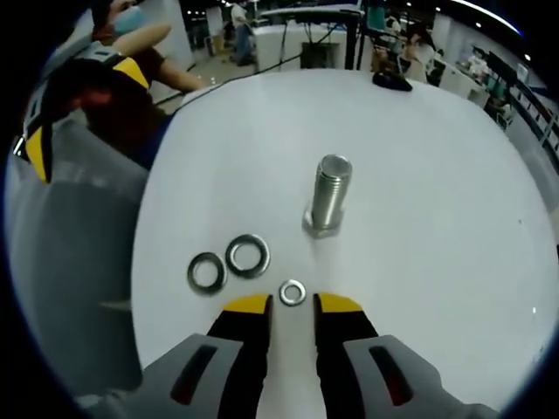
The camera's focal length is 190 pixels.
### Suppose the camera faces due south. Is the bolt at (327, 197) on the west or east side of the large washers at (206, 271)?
west

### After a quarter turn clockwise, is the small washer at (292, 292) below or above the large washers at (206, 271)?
below

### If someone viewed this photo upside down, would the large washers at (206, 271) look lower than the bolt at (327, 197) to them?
no

